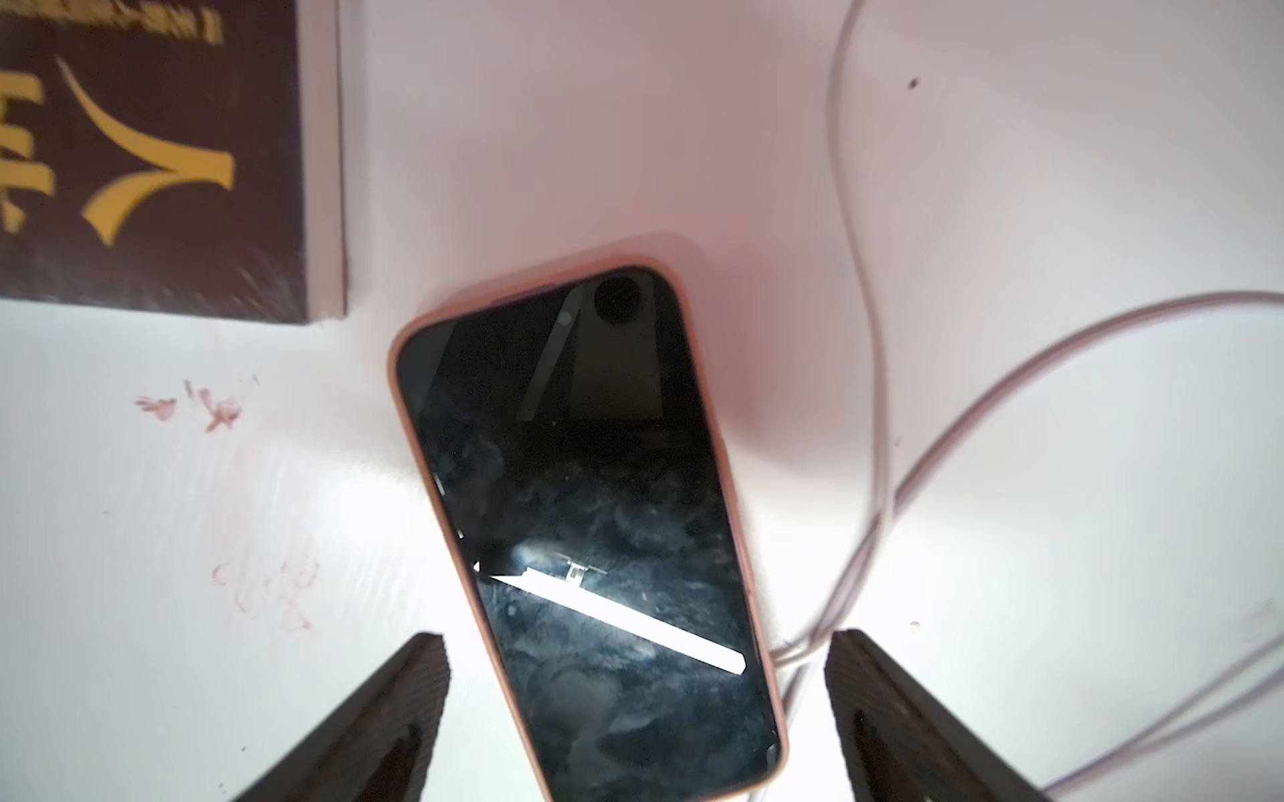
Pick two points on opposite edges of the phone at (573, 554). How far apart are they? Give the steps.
Physical span ≈ 7.4 cm
Endpoints: (464, 585), (734, 509)
Apparent span = √((734 − 464)² + (585 − 509)²) = 280 px
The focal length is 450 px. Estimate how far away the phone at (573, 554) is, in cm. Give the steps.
Depth = focal length × physical span ÷ apparent span = 450 × 7.4 ÷ 280 = 11.9 cm
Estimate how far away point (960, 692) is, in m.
0.150
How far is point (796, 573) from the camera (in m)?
0.138
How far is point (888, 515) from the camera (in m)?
0.135
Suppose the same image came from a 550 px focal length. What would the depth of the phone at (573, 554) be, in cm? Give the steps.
Depth = focal length × physical span ÷ apparent span = 550 × 7.4 ÷ 280 = 14.5 cm
